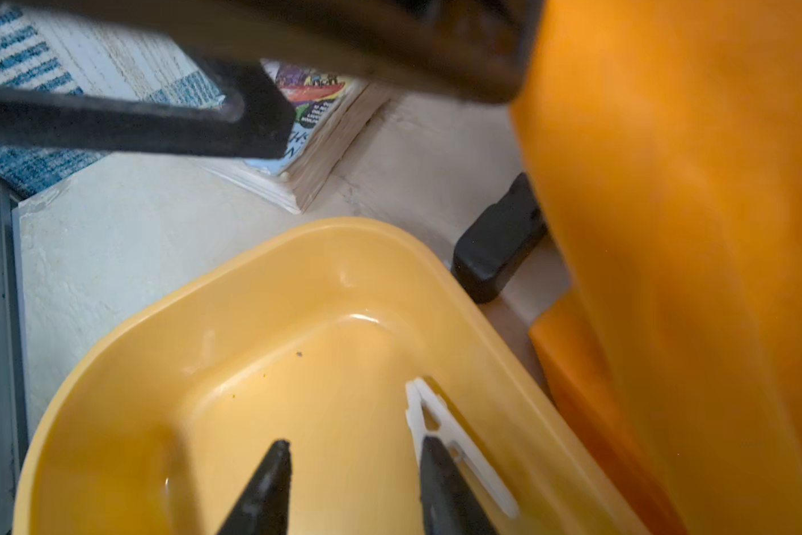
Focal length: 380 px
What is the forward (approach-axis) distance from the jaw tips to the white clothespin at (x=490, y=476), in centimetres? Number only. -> 3.4
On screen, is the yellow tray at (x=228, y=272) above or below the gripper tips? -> above
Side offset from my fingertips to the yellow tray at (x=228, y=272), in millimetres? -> left by 57
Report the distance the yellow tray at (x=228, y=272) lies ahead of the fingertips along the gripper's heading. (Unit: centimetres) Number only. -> 8.3
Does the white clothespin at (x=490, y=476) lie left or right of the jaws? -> right
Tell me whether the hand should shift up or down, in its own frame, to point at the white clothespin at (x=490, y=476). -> down
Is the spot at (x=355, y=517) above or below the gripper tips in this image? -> below
